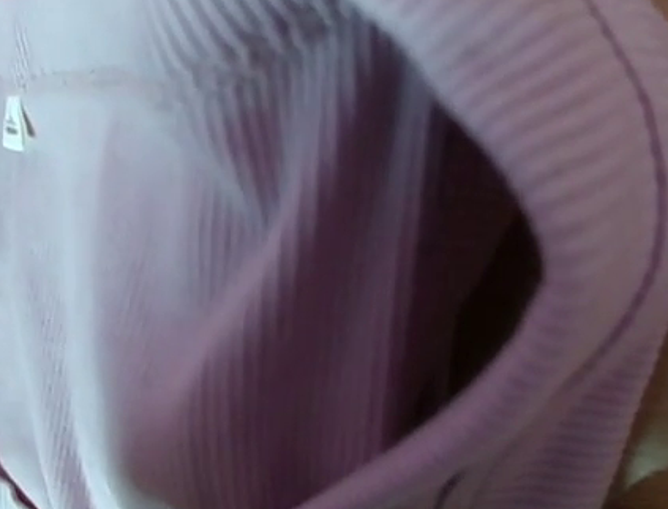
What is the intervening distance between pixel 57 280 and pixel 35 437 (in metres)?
0.049

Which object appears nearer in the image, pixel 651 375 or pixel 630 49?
pixel 630 49

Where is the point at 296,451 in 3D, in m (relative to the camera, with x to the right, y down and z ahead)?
(-0.005, 0.025, 0.082)

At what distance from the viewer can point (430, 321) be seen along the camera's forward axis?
0.078 m

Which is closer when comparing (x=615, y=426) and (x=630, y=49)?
(x=630, y=49)

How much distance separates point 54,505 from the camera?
151 millimetres

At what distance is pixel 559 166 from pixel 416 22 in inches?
0.63

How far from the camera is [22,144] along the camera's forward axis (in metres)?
0.130

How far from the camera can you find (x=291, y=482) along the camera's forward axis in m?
0.083

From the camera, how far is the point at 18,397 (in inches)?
6.10

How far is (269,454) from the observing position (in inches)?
3.23

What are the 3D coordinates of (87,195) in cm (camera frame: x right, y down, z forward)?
(-4.5, -1.0, 11.4)

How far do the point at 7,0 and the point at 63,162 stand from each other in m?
0.041

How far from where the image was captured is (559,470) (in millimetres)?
76

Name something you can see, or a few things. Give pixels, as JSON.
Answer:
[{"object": "garment", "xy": [558, 252]}]

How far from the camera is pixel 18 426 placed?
157 millimetres

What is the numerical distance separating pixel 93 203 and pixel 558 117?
8.7 centimetres
